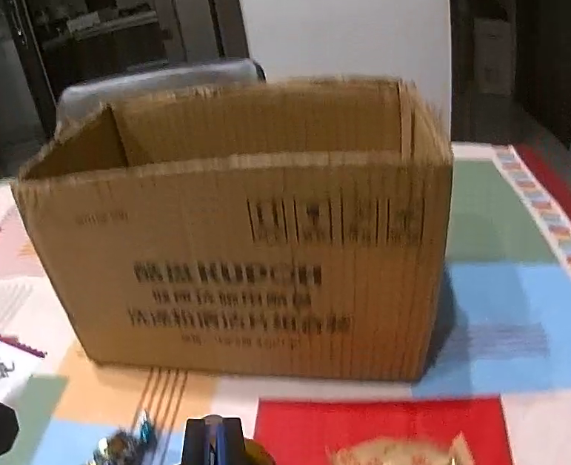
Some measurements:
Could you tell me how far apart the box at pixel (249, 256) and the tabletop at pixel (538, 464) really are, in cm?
20.6cm
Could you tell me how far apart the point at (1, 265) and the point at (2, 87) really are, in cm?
136.2cm
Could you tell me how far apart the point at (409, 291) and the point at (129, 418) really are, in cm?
18.9cm
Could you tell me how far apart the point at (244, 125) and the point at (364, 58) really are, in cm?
104.2cm
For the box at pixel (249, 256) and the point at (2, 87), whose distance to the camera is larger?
the point at (2, 87)
